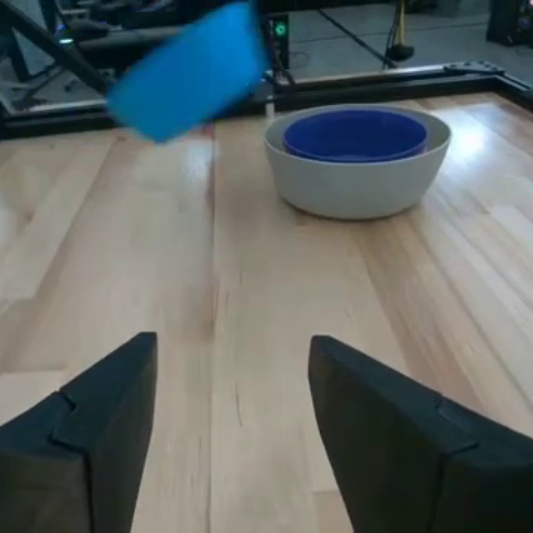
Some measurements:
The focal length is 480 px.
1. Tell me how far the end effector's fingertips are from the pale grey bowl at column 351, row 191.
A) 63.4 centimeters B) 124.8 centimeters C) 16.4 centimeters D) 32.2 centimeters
D
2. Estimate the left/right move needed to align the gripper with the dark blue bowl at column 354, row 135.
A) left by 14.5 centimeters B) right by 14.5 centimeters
B
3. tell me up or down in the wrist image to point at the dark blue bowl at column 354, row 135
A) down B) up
B
